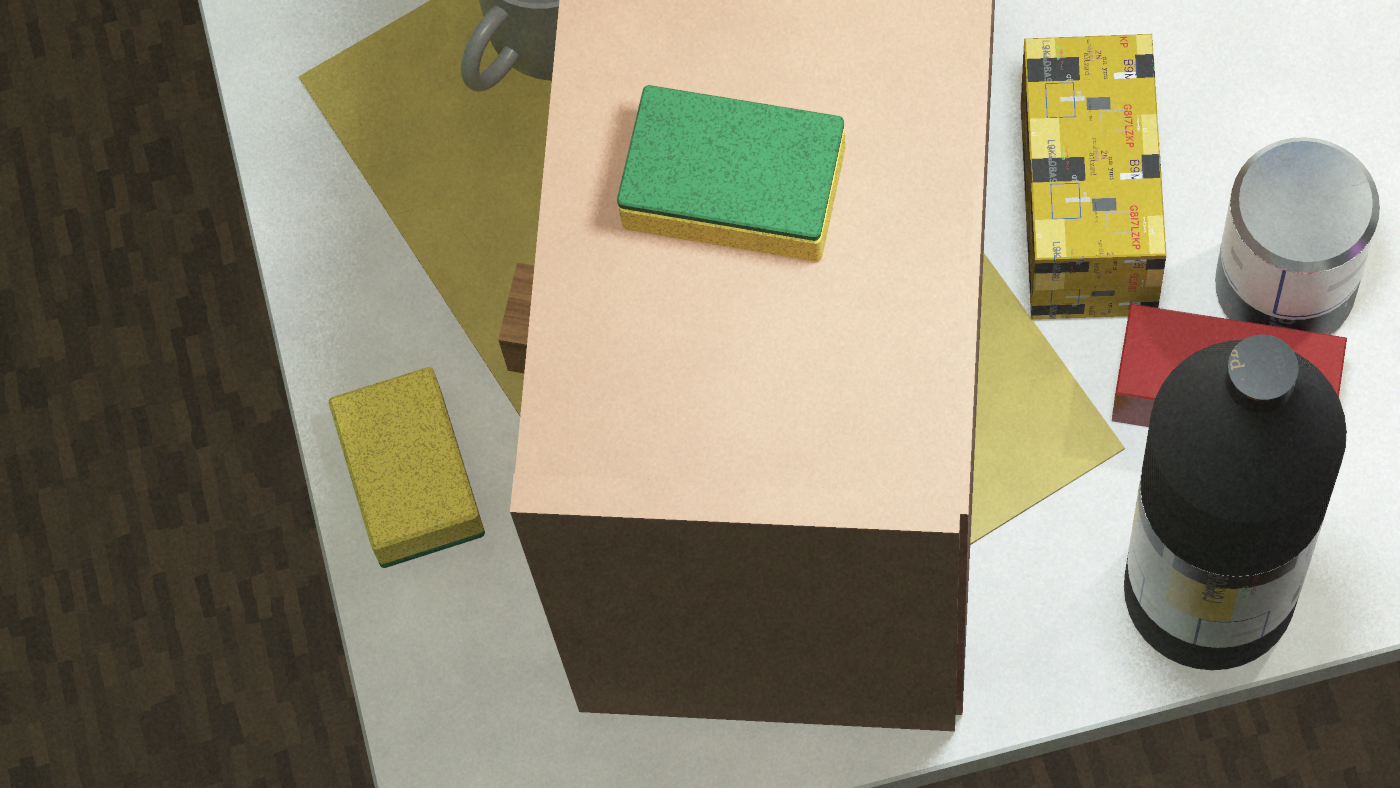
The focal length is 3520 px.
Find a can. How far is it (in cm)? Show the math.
Location: (1297, 236)
Edges: (1226, 219), (1370, 247)
Apparent size = sqrt((1370 - 1226)^2 + (247 - 219)^2) = 147 px
True size: about 7.2 cm
Depth = focal length * true size / apparent size = 3520 * 7.2 / 147 = 172.4 cm
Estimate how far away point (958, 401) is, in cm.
150.6
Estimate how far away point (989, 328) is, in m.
1.855
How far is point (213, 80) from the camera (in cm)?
284.7
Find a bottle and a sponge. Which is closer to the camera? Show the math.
Bottle: at (1231, 501), depth: about 156.1 cm
Sponge: at (406, 467), depth: about 181.4 cm
Compare the depths: 156.1 < 181.4
Closer to the camera: bottle
